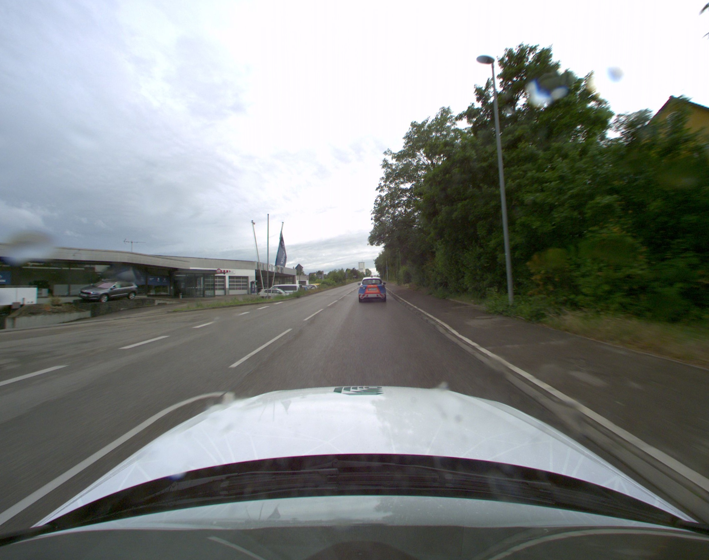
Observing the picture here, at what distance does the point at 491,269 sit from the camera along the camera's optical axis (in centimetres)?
1269

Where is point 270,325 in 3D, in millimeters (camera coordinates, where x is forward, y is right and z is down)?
(9884, -2791, 1500)

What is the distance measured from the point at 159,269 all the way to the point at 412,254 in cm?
3040

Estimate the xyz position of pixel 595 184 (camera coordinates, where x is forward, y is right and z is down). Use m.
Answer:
(8.40, 6.91, -2.69)

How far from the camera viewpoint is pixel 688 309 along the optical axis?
6652 mm

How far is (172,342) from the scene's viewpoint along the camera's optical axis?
7.62m

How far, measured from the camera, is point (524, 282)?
942 cm

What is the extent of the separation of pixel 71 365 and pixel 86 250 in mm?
26607

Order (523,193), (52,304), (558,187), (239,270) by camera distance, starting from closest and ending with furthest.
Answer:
(558,187) → (523,193) → (52,304) → (239,270)

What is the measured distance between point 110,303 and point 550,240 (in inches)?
1194

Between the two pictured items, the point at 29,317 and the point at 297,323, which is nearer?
the point at 297,323

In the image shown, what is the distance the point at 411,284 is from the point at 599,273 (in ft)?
76.2

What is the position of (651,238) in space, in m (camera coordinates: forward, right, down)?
(8.55, 8.63, -1.20)

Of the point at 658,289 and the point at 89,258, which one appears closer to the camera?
the point at 658,289

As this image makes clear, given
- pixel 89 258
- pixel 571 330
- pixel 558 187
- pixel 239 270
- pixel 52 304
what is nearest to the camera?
pixel 571 330

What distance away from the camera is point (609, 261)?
7.15m

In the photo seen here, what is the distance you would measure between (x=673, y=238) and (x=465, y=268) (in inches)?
288

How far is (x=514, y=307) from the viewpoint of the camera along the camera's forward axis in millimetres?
9101

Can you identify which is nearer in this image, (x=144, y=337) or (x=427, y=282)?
(x=144, y=337)

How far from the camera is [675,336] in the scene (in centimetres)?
515

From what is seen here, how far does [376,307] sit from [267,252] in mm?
13406

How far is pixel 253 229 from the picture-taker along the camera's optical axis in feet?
85.3

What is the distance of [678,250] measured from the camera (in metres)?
7.53
